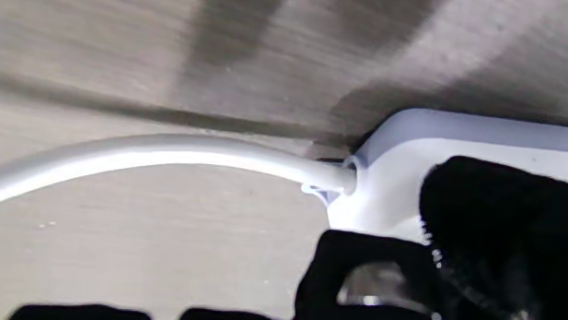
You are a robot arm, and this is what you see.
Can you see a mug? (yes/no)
No.
